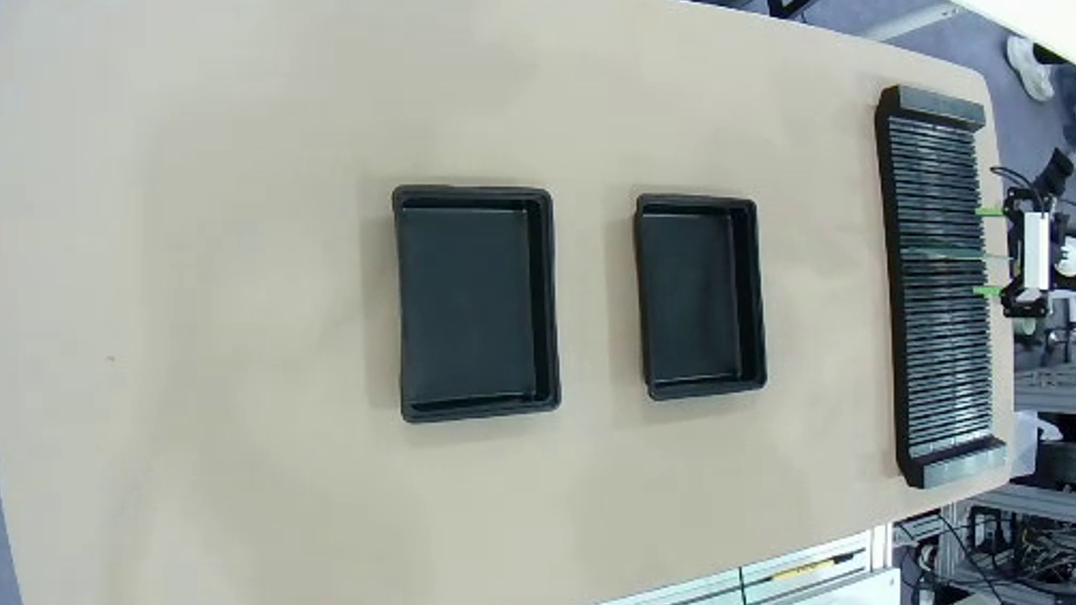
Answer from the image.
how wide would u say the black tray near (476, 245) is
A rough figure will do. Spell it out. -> Five inches.
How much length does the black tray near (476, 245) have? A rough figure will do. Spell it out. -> Seven inches.
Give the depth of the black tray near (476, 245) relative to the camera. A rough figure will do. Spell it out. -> Twenty-six inches.
